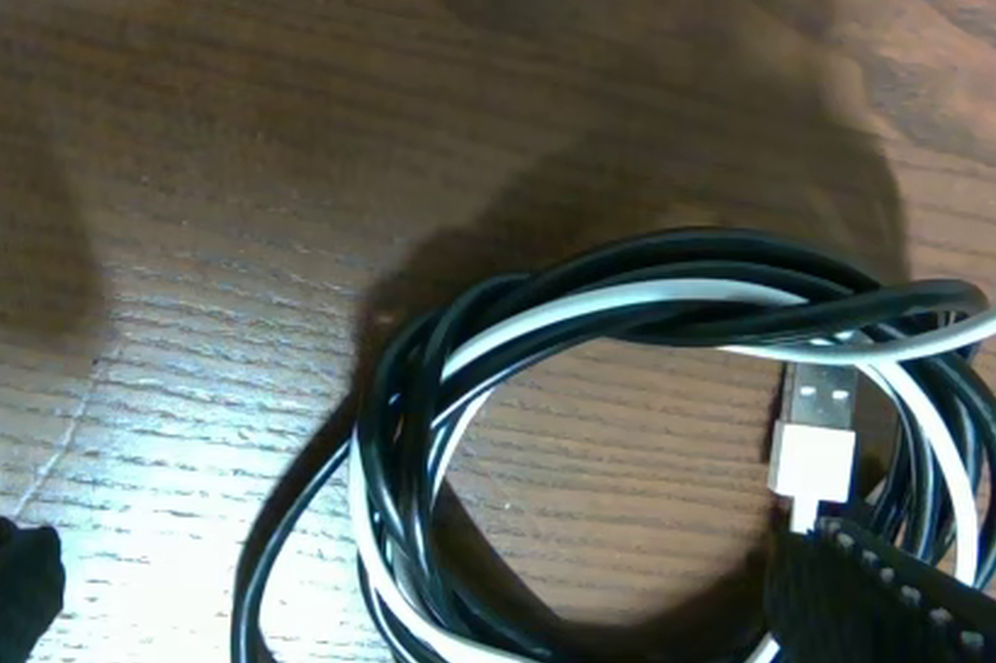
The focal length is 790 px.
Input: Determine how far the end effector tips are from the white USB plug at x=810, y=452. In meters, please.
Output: about 0.090 m
